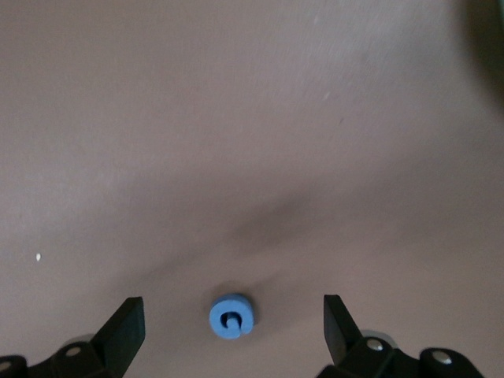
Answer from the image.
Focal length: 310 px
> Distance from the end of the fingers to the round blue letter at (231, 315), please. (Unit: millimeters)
63 mm.
